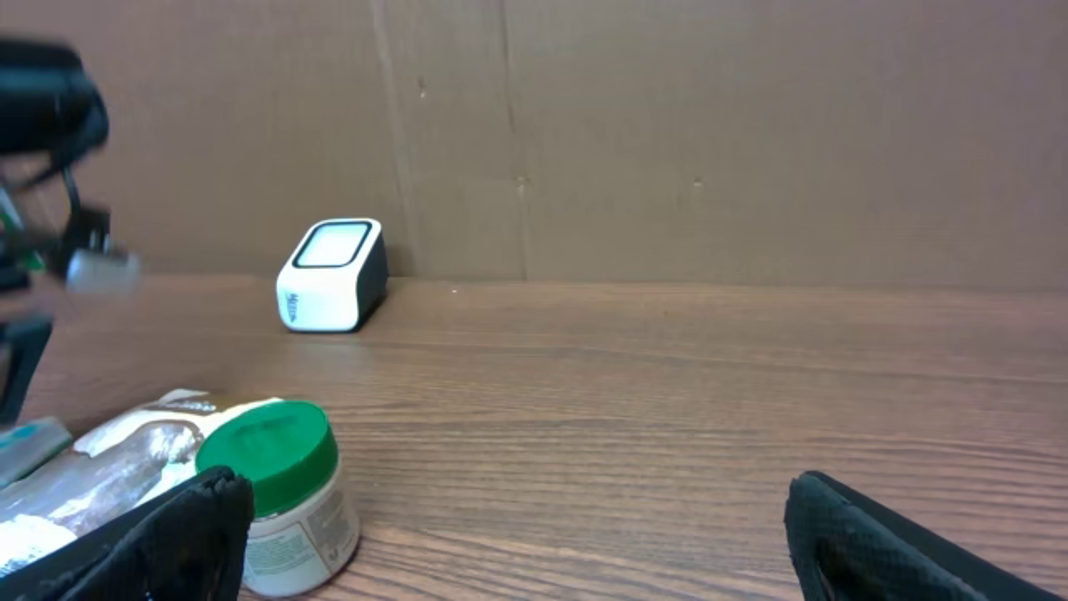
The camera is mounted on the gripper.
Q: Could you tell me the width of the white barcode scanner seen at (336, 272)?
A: 11.4 cm
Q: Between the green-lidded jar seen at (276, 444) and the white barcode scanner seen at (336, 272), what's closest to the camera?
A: the green-lidded jar
